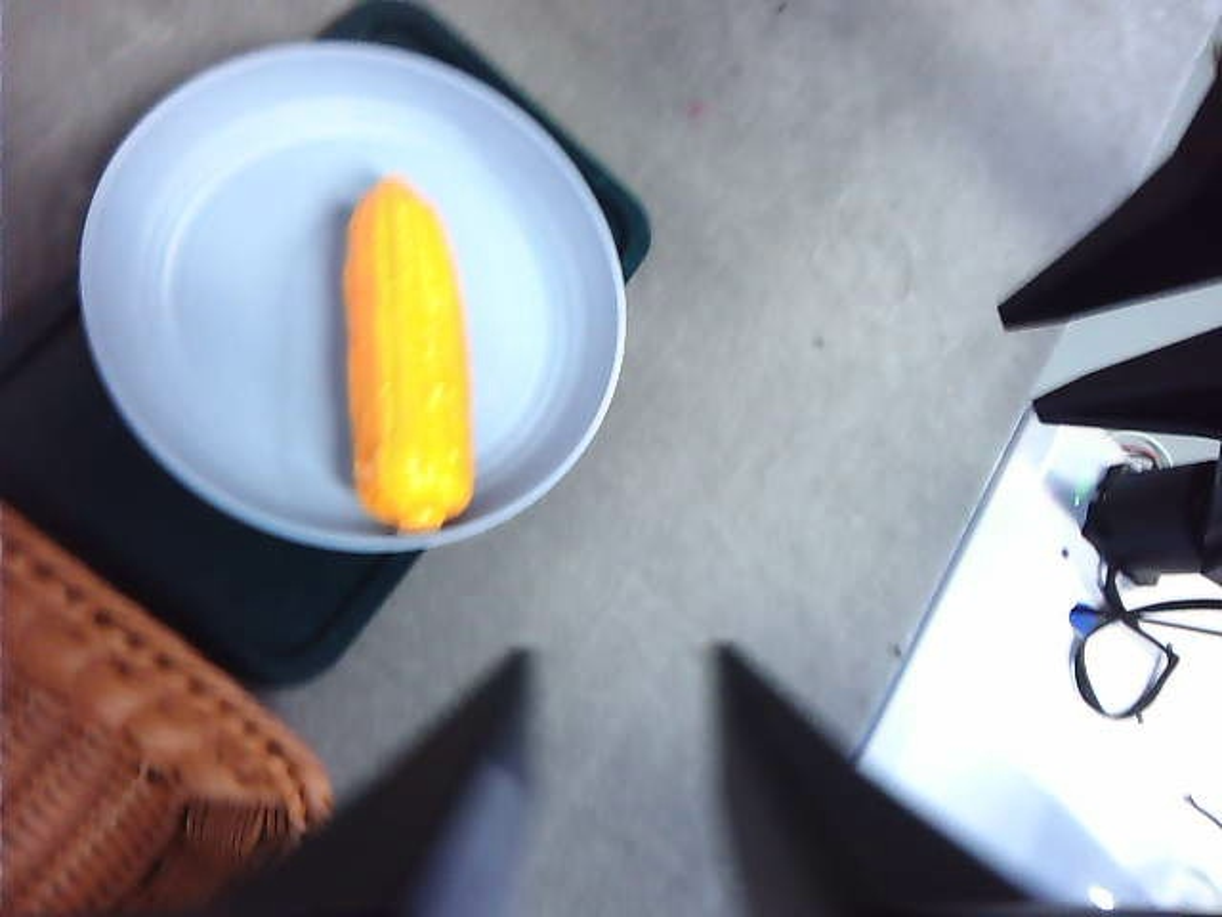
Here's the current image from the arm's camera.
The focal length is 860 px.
how long the corn in real life 14.5 cm
Planning a pinch grasp: is the corn narrower than the 8 cm finger gap? Write 1 for yes and 0 for no. 1
Where along the depth axis is the plate, counting from the camera? 34.1 cm
Work out how far the corn is from the camera's viewpoint. 32.6 cm
